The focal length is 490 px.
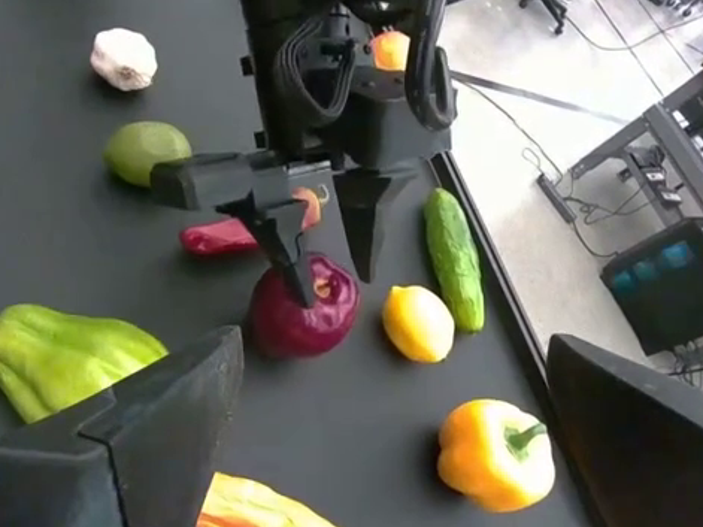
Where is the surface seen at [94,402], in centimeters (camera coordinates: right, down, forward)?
(-3.6, 2.0, 6.8)

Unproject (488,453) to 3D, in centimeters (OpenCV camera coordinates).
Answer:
(9.7, 13.4, 33.7)

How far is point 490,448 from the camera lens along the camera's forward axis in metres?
0.339

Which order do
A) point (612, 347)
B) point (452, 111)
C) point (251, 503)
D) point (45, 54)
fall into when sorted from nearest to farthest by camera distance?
point (452, 111) < point (251, 503) < point (45, 54) < point (612, 347)

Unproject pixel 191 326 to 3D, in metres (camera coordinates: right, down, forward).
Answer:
(-0.114, 0.045, 0.344)

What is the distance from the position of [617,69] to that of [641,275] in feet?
8.866

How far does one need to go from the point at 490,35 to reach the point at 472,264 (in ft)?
10.239

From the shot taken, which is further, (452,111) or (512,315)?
(512,315)

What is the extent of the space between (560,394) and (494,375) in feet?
1.295

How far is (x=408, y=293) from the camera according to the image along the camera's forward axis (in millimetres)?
411

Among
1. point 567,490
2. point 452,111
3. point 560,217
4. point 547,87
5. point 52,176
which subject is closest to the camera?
point 452,111

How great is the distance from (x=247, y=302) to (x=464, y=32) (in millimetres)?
3021

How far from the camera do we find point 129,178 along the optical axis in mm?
351

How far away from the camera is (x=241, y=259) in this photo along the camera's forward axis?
389mm

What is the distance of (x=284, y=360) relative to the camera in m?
0.368

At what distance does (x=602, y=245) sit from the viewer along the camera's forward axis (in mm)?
2517

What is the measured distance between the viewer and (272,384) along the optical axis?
35.4 centimetres

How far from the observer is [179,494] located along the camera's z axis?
2.98 inches

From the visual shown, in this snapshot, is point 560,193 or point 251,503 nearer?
point 251,503

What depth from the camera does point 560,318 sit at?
6.666ft

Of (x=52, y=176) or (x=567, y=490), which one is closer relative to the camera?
(x=52, y=176)

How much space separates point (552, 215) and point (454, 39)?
1207 millimetres

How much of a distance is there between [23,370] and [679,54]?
21.940 ft
